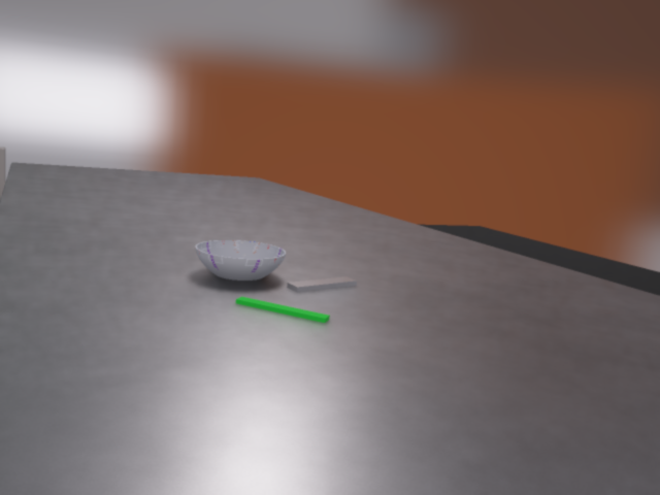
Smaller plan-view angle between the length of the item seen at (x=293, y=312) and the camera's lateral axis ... 21°
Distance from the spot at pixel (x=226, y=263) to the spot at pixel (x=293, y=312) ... 10.2 cm
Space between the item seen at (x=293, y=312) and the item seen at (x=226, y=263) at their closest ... 5.0 cm
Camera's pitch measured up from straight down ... 79°
